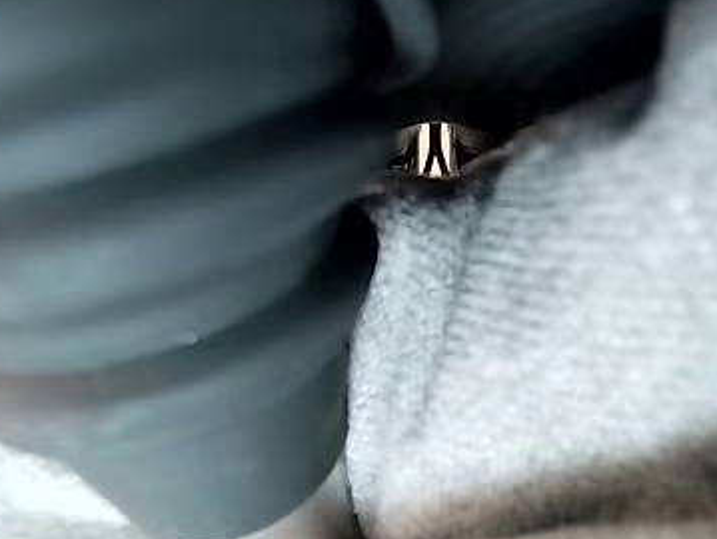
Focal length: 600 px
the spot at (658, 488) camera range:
2.3in
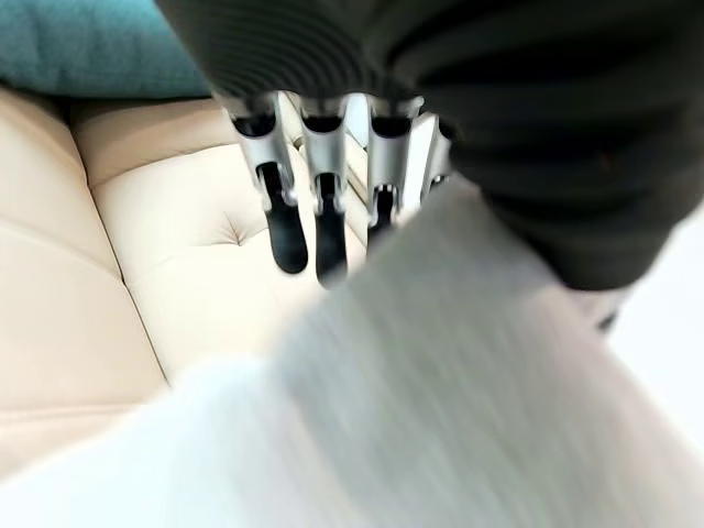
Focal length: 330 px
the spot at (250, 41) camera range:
2.6in
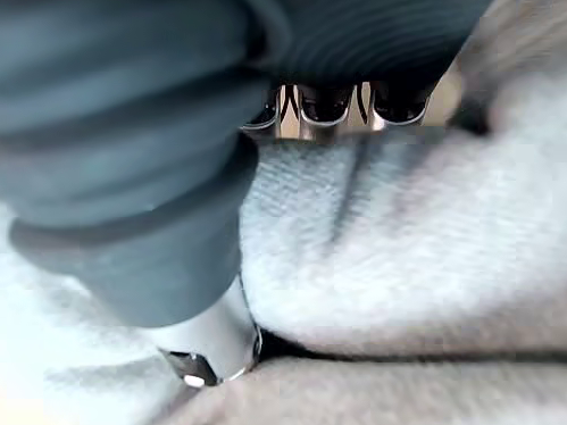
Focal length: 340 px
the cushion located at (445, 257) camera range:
3.0in
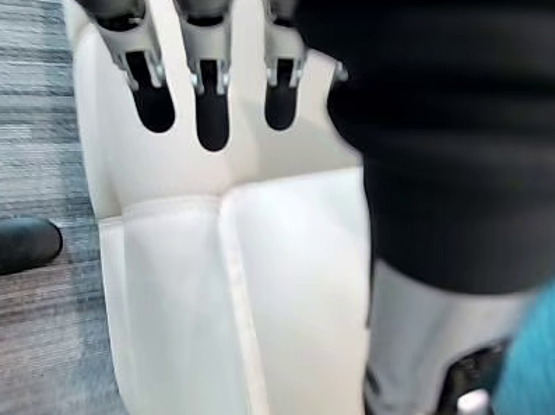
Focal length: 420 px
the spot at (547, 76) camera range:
2.0in
